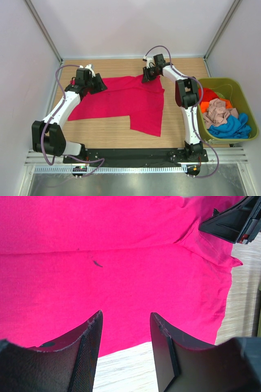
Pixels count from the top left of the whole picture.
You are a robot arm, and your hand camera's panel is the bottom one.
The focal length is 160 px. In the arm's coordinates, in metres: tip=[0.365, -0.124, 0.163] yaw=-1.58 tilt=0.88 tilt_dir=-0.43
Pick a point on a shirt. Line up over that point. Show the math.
Shirt: pixel (122, 257)
Where the gripper would land: (91, 298)
Gap right in the picture ≈ 0.058 m
Gap up in the picture ≈ 0.074 m
Picture right, in the arm's axes = (cos(yaw), sin(yaw)) = (cos(-1.58), sin(-1.58)) = (-0.009, -1.000)
Picture up, in the arm's axes = (-sin(yaw), cos(yaw)) = (1.000, -0.009)
Move = gap right · picture right + gap up · picture up = 0.058 · (-0.009, -1.000) + 0.074 · (1.000, -0.009) = (0.073, -0.059) m
New position = tip + move = (0.365, -0.124) + (0.073, -0.059) = (0.438, -0.183) m
Length of the move = √(0.073² + (-0.059)²) = 0.094 m
Lined up to begin with (within 0.02 m)? 0.094 ≥ 0.02, so no
